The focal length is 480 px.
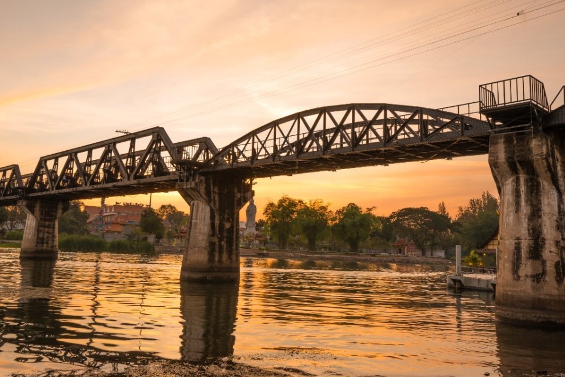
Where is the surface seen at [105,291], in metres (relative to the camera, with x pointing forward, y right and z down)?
(33.23, -12.49, 7.24)

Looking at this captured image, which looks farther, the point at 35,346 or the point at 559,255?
the point at 559,255

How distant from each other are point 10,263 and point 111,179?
17.5m

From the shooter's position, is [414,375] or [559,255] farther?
[559,255]

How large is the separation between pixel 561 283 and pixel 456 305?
1140cm

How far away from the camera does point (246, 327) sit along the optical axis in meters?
21.6

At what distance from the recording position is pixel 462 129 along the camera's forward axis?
31448 mm

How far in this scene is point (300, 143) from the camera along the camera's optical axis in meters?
41.5

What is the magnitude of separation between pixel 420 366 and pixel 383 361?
1.12 m

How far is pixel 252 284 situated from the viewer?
47.4 metres

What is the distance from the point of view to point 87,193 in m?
69.3

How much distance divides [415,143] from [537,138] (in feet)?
27.8

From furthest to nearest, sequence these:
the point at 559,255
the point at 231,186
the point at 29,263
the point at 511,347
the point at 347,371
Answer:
the point at 29,263
the point at 231,186
the point at 559,255
the point at 511,347
the point at 347,371

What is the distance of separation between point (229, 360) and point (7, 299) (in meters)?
17.3

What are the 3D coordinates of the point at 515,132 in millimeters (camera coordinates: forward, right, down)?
(27506, 12423, -3066)

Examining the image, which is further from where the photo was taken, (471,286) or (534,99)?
(471,286)

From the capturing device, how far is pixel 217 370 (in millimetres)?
13191

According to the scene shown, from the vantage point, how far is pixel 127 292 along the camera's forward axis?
33454 millimetres

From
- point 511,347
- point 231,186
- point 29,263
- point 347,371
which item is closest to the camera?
point 347,371

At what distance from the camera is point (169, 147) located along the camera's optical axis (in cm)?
5150

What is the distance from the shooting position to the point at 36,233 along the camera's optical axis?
74.8 meters

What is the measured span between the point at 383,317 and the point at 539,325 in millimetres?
7384

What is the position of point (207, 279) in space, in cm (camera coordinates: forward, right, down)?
(4556, -718, 856)
